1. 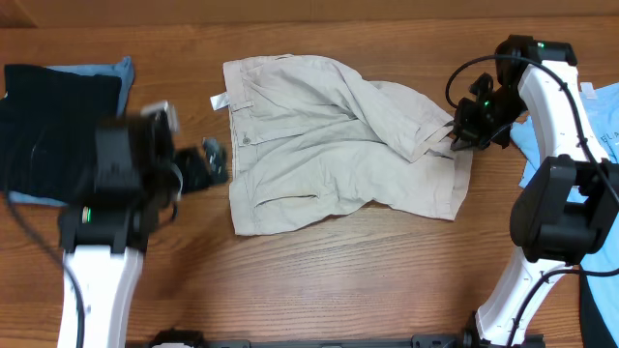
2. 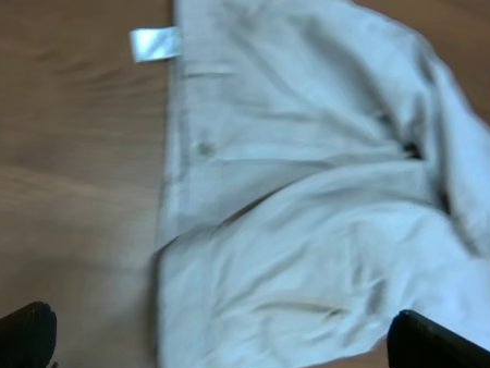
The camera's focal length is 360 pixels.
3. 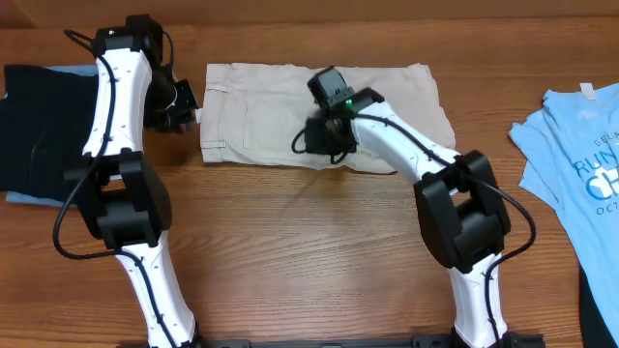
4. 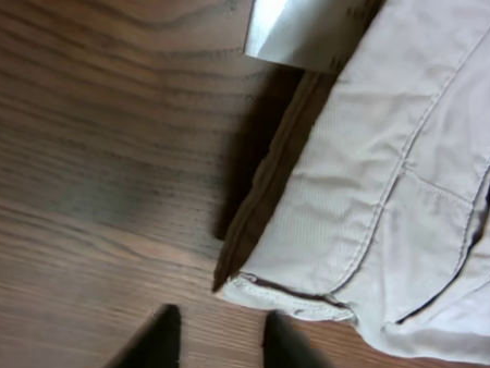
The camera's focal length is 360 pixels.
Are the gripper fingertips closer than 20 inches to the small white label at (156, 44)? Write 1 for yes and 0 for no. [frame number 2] 1
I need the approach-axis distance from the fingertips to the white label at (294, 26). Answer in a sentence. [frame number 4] Ignoring sideways offset, the white label at (294, 26) is ahead of the fingertips along the tool axis by 3.5 inches.
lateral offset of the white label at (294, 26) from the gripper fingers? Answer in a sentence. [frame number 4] The horizontal offset in the image from the tool tip to the white label at (294, 26) is 1.1 inches to the right.
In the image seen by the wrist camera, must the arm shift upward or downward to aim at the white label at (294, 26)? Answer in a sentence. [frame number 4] As shown by the wrist cam, the gripper reaches the white label at (294, 26) in aim by moving up.
